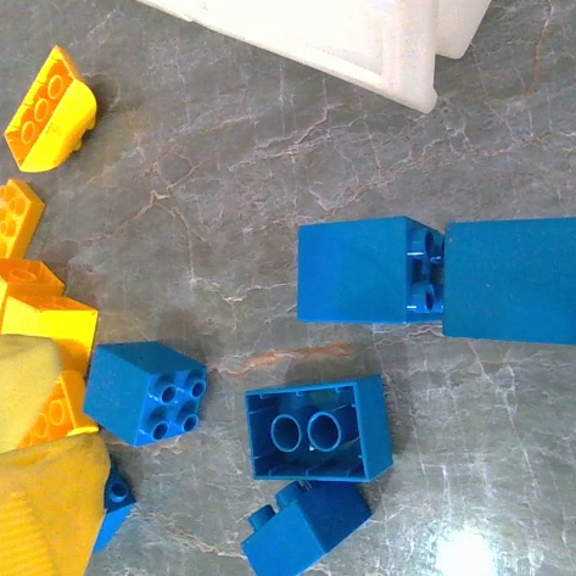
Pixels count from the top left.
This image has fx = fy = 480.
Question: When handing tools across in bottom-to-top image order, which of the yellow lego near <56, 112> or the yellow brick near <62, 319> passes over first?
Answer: the yellow brick

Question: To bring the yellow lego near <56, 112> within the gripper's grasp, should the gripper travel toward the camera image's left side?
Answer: yes

